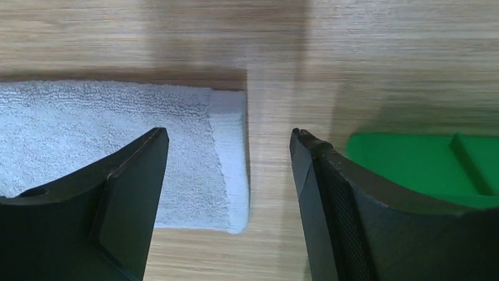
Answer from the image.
If the end effector travels 0.7 inches straight along where it's pointed, does it stop short of the light grey towel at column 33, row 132? Answer yes or no. Yes.
Exercise: find the lateral displacement from the fingertips to the light grey towel. I need it in inches. From here, 4.8 inches to the left.
does the green tray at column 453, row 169 fall within 5.7 inches of gripper tips
Answer yes or no. Yes.
